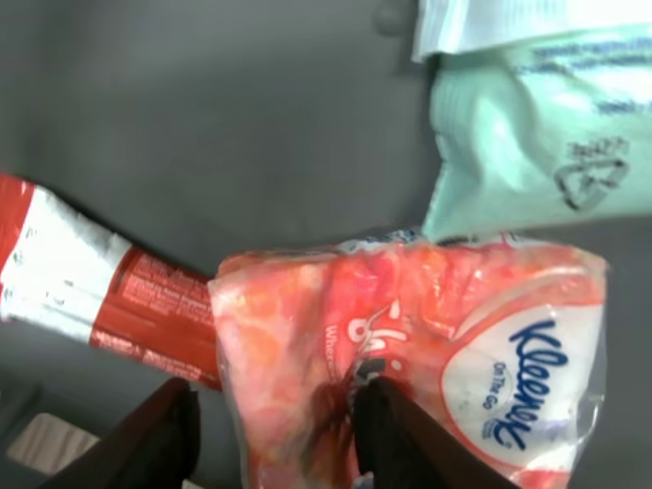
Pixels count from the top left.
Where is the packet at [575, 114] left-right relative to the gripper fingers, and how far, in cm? Right by 4.2 centimeters.
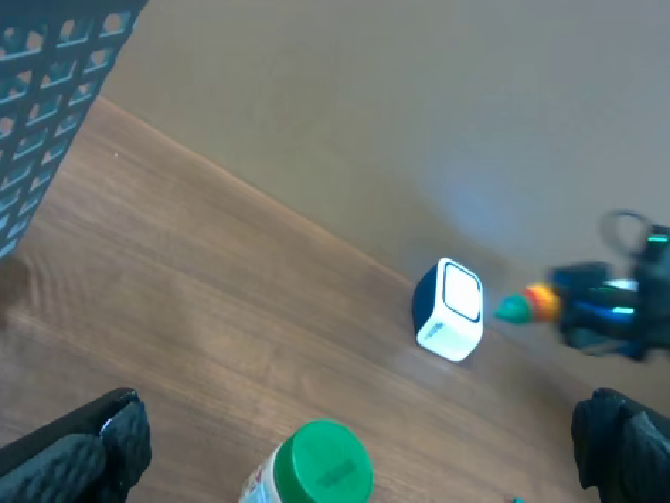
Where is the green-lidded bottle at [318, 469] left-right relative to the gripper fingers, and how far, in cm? Left by 2.2 centimeters.
